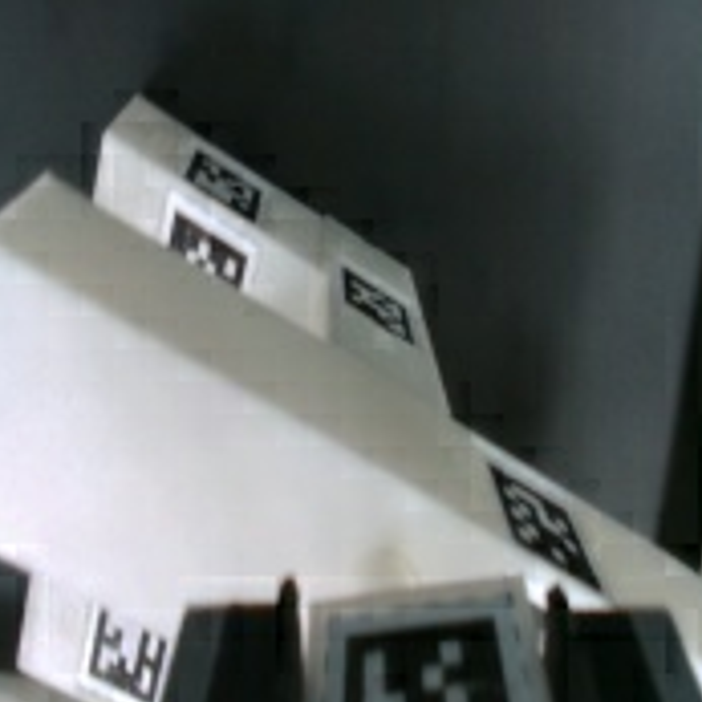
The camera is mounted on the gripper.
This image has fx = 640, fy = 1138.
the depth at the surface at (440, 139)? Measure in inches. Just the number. 8.0
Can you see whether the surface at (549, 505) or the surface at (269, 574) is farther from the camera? surface at (549, 505)
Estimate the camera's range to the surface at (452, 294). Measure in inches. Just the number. 8.3
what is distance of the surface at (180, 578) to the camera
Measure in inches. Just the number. 4.4
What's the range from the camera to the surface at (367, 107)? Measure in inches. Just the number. 7.8
